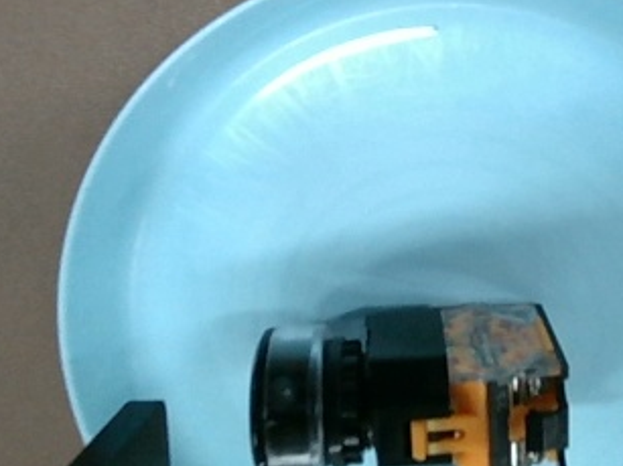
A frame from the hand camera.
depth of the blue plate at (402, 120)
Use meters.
about 0.18 m
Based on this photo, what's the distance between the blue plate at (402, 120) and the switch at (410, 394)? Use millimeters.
about 61 mm
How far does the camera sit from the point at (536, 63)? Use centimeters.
about 17 cm
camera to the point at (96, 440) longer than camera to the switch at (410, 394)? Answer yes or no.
no
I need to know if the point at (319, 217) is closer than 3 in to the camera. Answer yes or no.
no
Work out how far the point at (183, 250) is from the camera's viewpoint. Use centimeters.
about 20 cm
